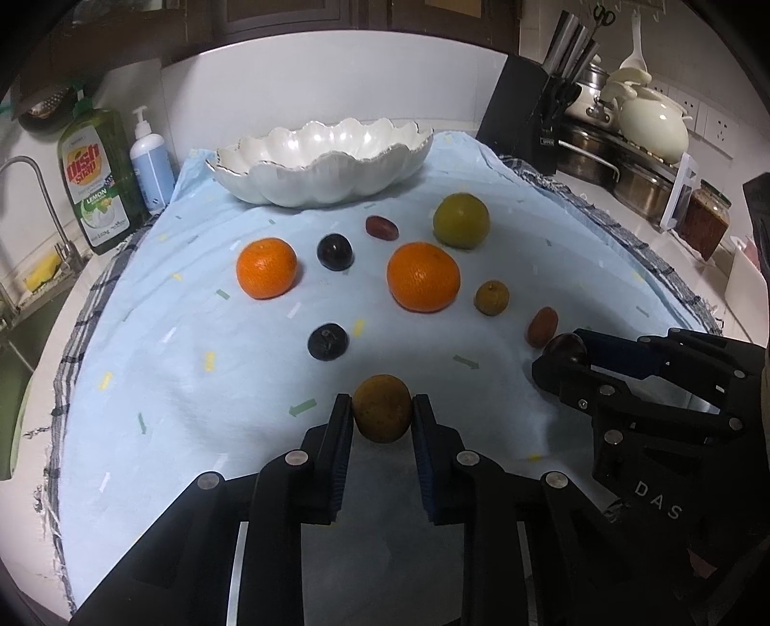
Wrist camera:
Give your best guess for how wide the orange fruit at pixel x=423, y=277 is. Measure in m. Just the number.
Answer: 0.045
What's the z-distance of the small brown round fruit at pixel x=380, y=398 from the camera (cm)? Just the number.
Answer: 10.8
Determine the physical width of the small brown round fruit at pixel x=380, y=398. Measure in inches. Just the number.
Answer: 0.9
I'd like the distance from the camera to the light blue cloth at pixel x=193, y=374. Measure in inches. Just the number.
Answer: 5.9
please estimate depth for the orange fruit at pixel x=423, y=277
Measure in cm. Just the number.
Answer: 16.7
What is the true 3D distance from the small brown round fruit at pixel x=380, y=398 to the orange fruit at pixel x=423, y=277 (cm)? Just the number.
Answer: 8.5
